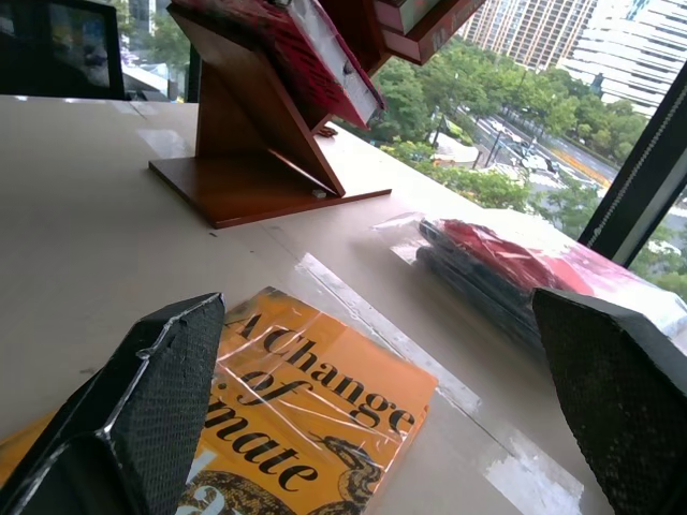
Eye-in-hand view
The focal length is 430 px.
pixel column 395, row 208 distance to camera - 534 mm
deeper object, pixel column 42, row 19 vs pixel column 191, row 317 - pixel column 42, row 19
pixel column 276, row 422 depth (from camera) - 211 mm
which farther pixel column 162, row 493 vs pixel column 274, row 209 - pixel column 274, row 209
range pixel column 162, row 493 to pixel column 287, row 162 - 514 mm
